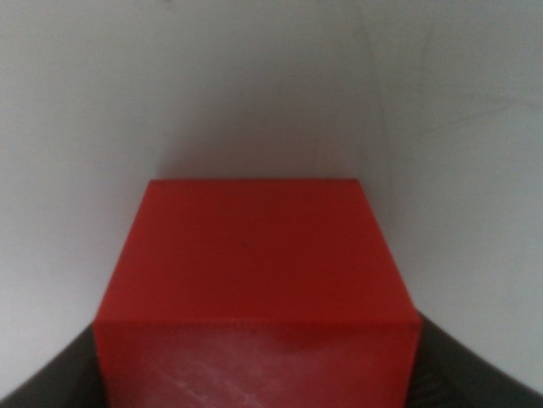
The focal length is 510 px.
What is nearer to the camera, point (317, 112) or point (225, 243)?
point (225, 243)

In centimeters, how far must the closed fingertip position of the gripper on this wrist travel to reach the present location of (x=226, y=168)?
3.9

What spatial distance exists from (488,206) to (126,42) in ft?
0.30

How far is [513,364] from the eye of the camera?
0.485 ft

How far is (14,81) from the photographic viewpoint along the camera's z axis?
111mm

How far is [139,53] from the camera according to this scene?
11.0 centimetres

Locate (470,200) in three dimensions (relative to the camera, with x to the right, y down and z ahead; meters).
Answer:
(0.048, -0.001, 0.127)

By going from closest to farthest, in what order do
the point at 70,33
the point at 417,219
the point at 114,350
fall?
the point at 114,350
the point at 70,33
the point at 417,219

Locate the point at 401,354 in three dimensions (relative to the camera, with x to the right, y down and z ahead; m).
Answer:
(0.020, 0.024, 0.082)

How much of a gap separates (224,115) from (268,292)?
49 mm

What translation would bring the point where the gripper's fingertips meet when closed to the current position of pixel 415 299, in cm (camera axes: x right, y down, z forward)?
(4.0, -0.4, 1.9)

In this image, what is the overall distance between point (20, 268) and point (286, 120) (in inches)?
3.11

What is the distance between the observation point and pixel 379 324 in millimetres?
79

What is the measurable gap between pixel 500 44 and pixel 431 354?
0.220 ft

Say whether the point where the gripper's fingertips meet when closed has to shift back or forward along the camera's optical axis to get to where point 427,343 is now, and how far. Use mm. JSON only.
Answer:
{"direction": "back", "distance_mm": 28}

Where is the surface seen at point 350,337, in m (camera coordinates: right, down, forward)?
(0.012, 0.021, 0.080)

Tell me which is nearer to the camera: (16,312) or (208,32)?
(208,32)

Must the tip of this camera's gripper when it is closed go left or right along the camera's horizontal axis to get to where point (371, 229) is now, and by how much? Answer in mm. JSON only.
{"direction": "right", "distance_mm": 22}

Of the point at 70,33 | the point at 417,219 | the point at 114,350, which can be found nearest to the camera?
the point at 114,350

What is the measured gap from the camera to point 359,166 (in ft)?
0.40

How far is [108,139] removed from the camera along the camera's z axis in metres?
0.12

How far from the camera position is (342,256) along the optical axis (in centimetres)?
9.4

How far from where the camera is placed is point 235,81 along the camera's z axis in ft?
0.37

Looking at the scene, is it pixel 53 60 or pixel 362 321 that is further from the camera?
pixel 53 60

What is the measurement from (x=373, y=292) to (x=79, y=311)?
0.09 meters

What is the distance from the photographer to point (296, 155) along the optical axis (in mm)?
121

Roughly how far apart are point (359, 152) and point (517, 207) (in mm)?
42
